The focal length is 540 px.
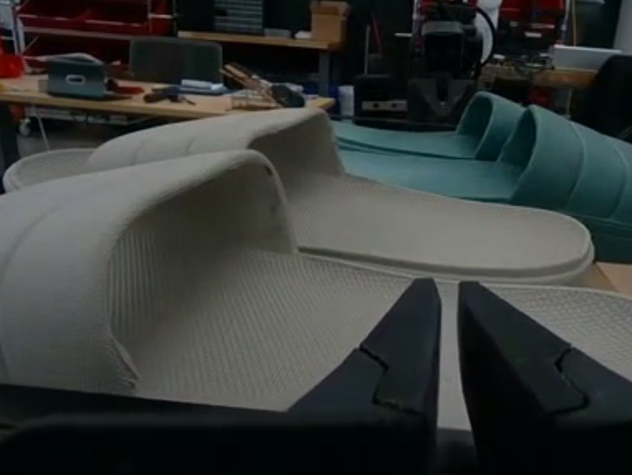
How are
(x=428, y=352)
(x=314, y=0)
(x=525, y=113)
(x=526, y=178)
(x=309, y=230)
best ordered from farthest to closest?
(x=314, y=0) → (x=525, y=113) → (x=526, y=178) → (x=309, y=230) → (x=428, y=352)

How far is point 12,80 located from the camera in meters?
2.55

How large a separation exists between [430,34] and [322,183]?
1.155 ft

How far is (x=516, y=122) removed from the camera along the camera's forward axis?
34.2cm

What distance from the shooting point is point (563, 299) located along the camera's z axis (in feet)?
0.52

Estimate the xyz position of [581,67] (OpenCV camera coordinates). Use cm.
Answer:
(118.1, -76.0, 222.4)

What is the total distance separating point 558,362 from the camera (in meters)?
0.07

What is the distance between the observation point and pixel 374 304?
183 mm

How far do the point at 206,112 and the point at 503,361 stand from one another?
82.20 inches

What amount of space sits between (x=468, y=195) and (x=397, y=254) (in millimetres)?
90

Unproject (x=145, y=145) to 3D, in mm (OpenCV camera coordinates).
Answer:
(-66, -36, 221)

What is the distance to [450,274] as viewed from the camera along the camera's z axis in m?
0.20

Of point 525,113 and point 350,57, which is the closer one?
point 525,113

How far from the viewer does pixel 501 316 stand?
83 millimetres

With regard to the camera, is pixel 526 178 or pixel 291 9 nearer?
pixel 526 178

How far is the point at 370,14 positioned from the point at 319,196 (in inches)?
185.34

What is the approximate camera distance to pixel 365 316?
17.7 cm

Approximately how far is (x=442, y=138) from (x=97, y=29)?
5.06 metres

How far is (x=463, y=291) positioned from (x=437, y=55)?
51.0 cm

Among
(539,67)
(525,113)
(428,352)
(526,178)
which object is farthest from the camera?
(539,67)

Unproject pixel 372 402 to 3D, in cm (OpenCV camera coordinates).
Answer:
(0.6, 1.8, 6.1)

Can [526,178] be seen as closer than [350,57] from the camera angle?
Yes

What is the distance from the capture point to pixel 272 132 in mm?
227
